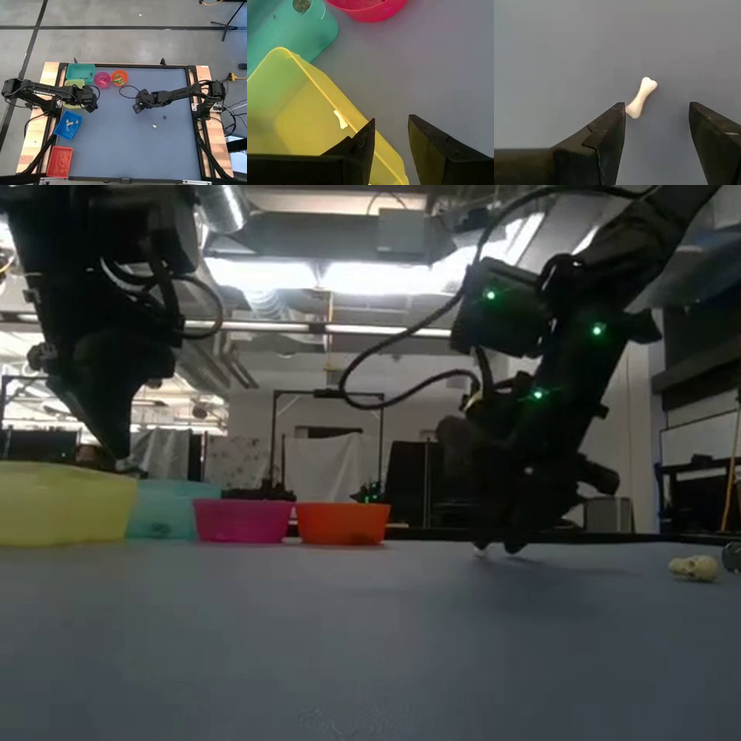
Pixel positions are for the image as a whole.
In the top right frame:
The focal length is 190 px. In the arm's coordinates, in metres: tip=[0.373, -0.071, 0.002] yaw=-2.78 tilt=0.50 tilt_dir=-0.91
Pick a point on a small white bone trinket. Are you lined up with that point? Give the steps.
Small white bone trinket: pixel (641, 98)
Spot straight below the gripper: (659, 110)
Gap right in the picture ~ -0.011 m
Gap up in the picture ~ 0.007 m
Picture right, in the arm's axes = (cos(yaw), sin(yaw)) = (cos(-2.78), sin(-2.78)) = (-0.935, -0.354)
Picture up, in the arm's axes = (-sin(yaw), cos(yaw)) = (0.354, -0.935)
Move = gap right * picture right + gap up * picture up = -0.011 * (-0.935, -0.354) + 0.007 * (0.354, -0.935) = (0.013, -0.003) m
New position = tip + move = (0.373, -0.071) + (0.013, -0.003) = (0.386, -0.074) m
Distance to move = sqrt(0.013**2 + (-0.003)**2) = 0.013 m
Lined up (within 0.02 m)? 0.013 < 0.02, so yes
